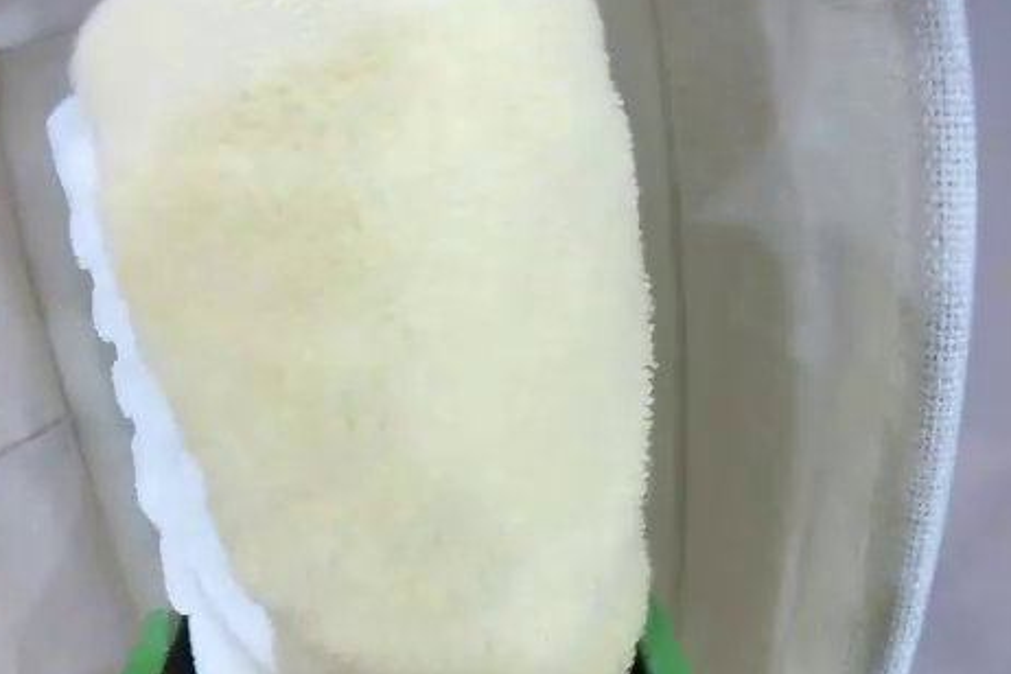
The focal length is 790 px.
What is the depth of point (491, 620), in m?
0.109
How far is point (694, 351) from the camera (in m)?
0.222
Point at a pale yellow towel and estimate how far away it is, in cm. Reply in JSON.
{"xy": [346, 95], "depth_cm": 8.8}
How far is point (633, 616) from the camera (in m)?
0.122
